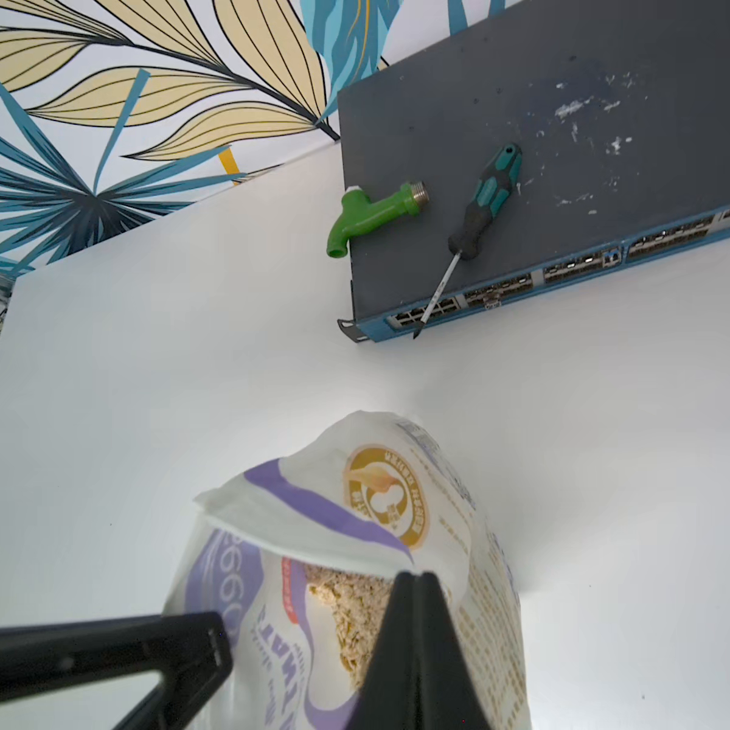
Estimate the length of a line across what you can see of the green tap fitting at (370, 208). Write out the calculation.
Real span: about 9.3 cm
Opposite edges: (330, 232), (417, 182)
Span in the image = sqrt((417 - 330)^2 + (232 - 182)^2) = 100 px
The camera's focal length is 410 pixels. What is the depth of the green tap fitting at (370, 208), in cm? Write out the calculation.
Depth = focal length * real span / span in the image = 410 * 9.3 / 100 = 38.1 cm
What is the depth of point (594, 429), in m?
0.319
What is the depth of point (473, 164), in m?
0.381
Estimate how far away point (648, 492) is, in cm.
29.4
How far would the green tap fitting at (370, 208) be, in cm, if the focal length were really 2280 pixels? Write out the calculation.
Depth = focal length * real span / span in the image = 2280 * 9.3 / 100 = 212.0 cm
